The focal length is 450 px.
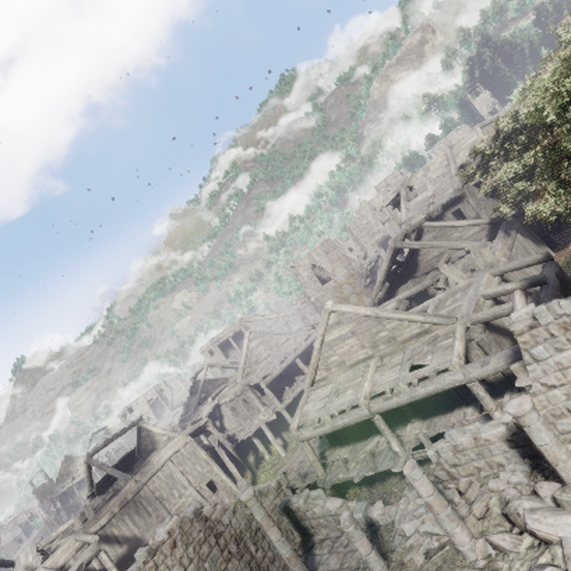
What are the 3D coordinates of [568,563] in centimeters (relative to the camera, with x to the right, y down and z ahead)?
(556, 557, 997)

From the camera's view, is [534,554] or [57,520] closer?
[534,554]

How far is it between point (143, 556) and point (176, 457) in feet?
50.8

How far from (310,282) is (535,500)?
43.5 metres

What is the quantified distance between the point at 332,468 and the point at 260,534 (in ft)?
15.0

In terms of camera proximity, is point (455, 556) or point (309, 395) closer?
point (455, 556)

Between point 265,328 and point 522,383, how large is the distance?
51.7 metres

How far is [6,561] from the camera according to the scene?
26.6 m

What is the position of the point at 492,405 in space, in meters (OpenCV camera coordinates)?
(6.86, 4.08, 16.41)

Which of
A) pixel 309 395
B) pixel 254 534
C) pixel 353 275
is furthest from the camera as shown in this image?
pixel 353 275

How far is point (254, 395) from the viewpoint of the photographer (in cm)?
3735

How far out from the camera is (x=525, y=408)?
433 inches

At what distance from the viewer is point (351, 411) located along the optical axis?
1966cm

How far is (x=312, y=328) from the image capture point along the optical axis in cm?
4576

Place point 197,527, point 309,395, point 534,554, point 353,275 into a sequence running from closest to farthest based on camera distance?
point 534,554
point 197,527
point 309,395
point 353,275

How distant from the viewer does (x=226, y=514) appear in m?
18.8

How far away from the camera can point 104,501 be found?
27.3 m

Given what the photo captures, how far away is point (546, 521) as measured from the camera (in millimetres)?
10937

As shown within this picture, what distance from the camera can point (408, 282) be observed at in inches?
1224

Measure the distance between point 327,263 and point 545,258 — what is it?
33.4m

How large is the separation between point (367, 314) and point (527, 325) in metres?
7.63

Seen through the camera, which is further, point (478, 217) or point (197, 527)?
point (478, 217)

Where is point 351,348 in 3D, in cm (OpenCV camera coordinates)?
(287, 291, 2134)
